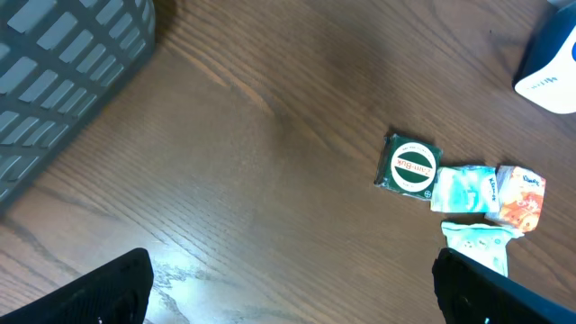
Is the green packet at 409,163 narrow enough to fit in a gripper that opens to 1.1 inches? (yes/no)
Answer: no
Given a maximum jaw aperture of 4 inches, is the teal packet at 464,193 too wide to be grasped between the jaws? (yes/no)
Answer: no
